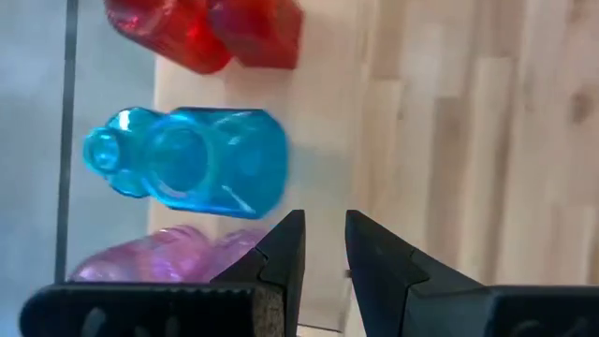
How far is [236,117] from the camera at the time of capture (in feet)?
0.595

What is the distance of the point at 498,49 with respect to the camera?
35.5 centimetres

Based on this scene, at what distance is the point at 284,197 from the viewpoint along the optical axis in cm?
26.9

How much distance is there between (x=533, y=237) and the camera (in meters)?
0.349

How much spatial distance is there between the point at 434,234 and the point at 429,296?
357mm

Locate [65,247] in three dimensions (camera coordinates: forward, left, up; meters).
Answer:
(1.589, 1.248, -0.405)

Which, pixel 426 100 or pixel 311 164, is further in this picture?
pixel 426 100

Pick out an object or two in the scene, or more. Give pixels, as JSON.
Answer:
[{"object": "teal vase", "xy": [187, 164]}]

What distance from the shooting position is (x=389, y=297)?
0.068 m

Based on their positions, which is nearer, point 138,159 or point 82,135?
point 138,159

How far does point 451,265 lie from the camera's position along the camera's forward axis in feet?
1.217

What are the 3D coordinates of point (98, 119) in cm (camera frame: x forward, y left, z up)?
(151.8, 102.4, 26.2)

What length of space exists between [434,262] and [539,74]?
0.393 metres

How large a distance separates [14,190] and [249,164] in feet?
7.071

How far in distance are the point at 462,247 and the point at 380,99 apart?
209 mm

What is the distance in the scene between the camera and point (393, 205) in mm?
387

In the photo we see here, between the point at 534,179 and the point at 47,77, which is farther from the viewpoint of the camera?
the point at 47,77

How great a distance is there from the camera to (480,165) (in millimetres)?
362
